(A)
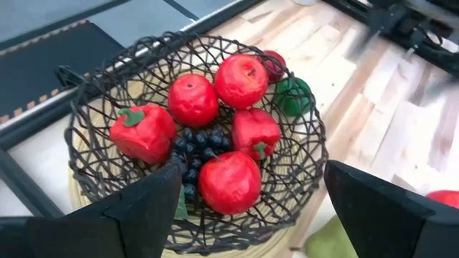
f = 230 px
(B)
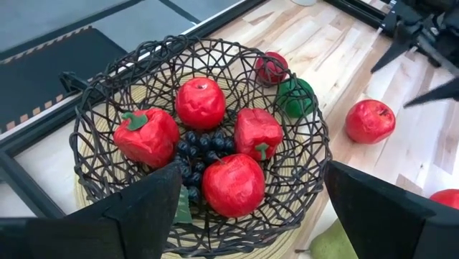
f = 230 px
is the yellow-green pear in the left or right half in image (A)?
right
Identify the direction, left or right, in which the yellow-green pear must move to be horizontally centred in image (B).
left
